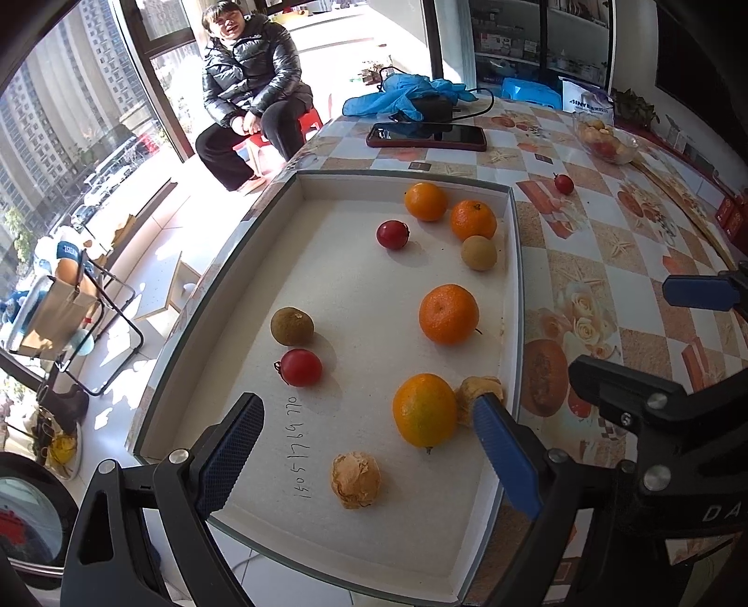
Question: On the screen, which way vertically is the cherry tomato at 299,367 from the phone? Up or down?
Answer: Down

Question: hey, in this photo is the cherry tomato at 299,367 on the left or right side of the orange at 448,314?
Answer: Left

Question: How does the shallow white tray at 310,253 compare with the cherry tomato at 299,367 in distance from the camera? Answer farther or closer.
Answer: Farther

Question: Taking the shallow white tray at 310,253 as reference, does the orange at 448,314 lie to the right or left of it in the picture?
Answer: Right

